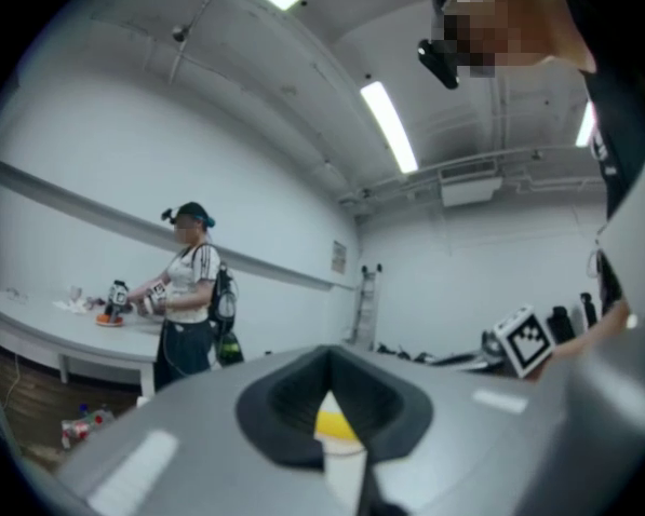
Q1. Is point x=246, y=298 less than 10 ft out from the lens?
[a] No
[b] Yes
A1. b

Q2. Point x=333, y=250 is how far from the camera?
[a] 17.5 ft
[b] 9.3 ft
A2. b

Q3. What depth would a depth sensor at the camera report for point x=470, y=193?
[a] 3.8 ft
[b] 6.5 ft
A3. b

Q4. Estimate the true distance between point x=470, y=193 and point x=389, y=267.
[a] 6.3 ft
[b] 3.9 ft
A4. a

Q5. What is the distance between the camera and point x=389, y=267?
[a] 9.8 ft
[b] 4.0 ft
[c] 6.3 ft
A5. a

